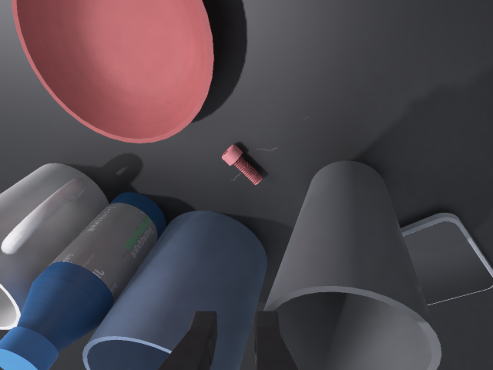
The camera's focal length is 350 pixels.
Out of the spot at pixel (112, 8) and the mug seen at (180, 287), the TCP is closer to the mug seen at (180, 287).
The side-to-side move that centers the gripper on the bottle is 3.8 inches left.
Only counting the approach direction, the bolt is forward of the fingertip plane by 4.0 inches.
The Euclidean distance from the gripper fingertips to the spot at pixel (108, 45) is 7.0 inches.
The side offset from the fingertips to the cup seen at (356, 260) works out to 1.8 inches right.
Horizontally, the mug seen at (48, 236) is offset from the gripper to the left.
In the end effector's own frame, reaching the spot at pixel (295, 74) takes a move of 1.1 inches right, 4.1 inches up and 3.2 inches forward.
